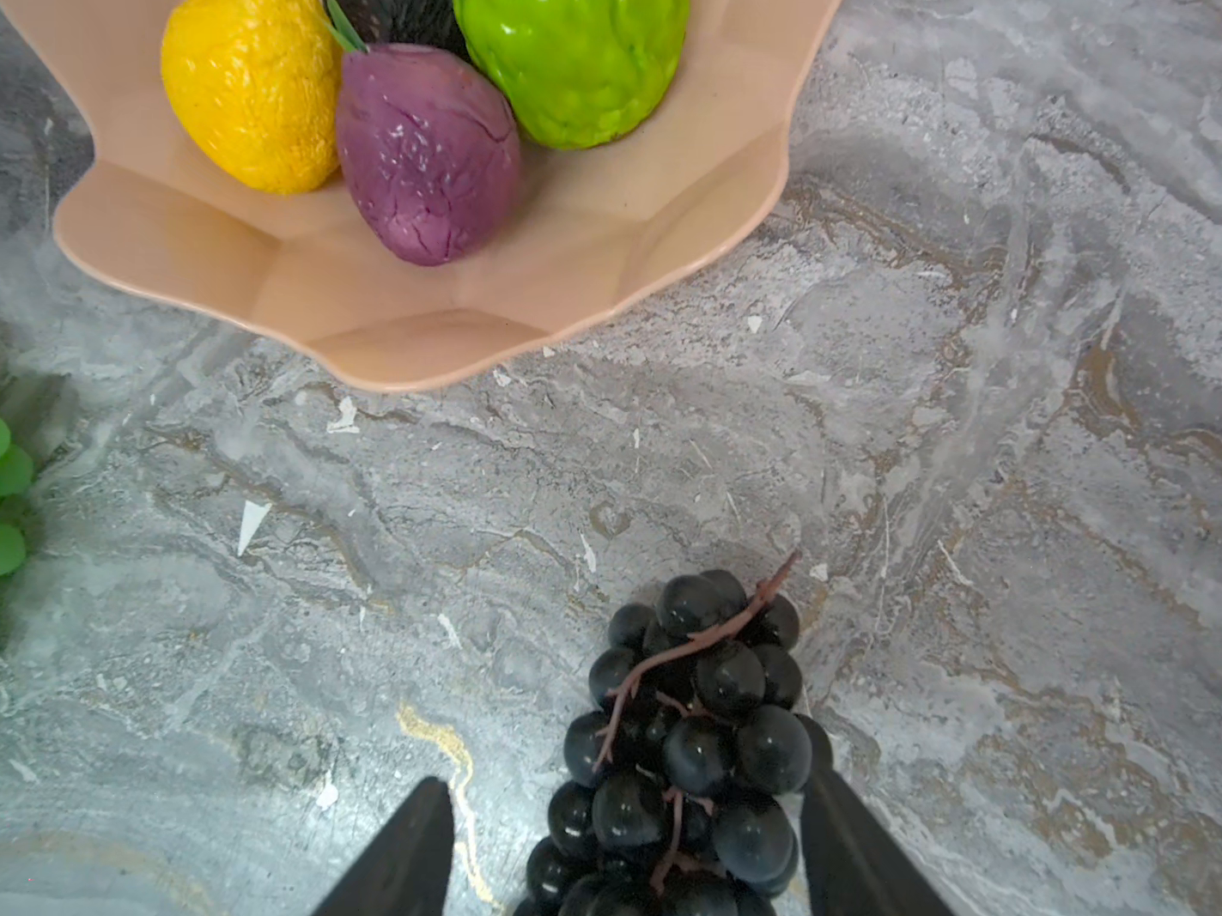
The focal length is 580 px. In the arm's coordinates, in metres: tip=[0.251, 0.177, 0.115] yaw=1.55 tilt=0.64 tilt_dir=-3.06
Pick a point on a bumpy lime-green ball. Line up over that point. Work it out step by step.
Bumpy lime-green ball: pixel (571, 39)
Spot straight below the gripper: (631, 719)
Error right in the image ≈ -0.014 m
Error up in the image ≈ 0.174 m
Image right, in the arm's axes = (cos(yaw), sin(yaw)) = (cos(1.55), sin(1.55)) = (0.021, 1.000)
Image up, in the arm's axes = (-sin(yaw), cos(yaw)) = (-1.000, 0.021)
Move = error right × image right + error up × image up = -0.014 × (0.021, 1.000) + 0.174 × (-1.000, 0.021) = (-0.174, -0.010) m
Goal = tip + move = (0.251, 0.177) + (-0.174, -0.010) = (0.077, 0.167) m
Length of the move = √((-0.174)² + (-0.010)²) = 0.174 m
Lined up before the move (within 0.02 m)? 0.174 ≥ 0.02, so no
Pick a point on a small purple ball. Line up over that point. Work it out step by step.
Small purple ball: pixel (422, 124)
Spot straight below the gripper: (631, 719)
Error right in the image ≈ -0.054 m
Error up in the image ≈ 0.150 m
Image right, in the arm's axes = (cos(yaw), sin(yaw)) = (cos(1.55), sin(1.55)) = (0.021, 1.000)
Image up, in the arm's axes = (-sin(yaw), cos(yaw)) = (-1.000, 0.021)
Move = error right × image right + error up × image up = -0.054 × (0.021, 1.000) + 0.150 × (-1.000, 0.021) = (-0.151, -0.051) m
Goal = tip + move = (0.251, 0.177) + (-0.151, -0.051) = (0.100, 0.126) m
Length of the move = √((-0.151)² + (-0.051)²) = 0.159 m
Lined up before the move (within 0.02 m)? 0.159 ≥ 0.02, so no
